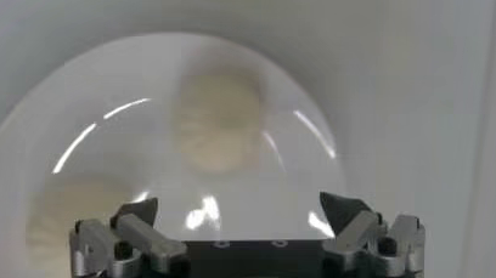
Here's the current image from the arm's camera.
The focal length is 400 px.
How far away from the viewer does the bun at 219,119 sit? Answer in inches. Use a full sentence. The camera sees the bun at 219,119 at a depth of 14.0in.
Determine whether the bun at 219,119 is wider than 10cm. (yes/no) no
